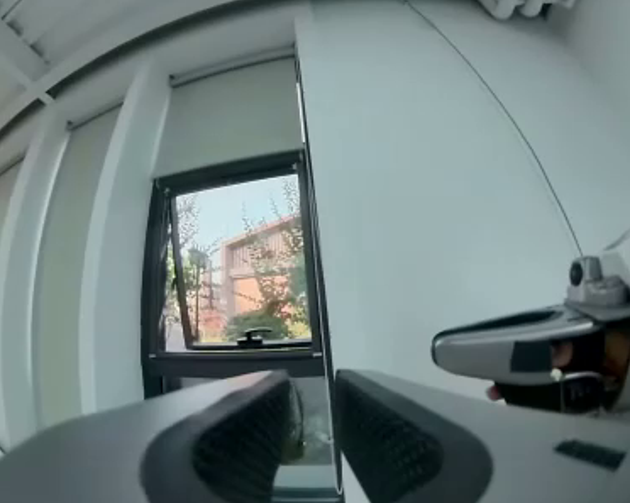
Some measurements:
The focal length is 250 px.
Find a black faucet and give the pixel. not found
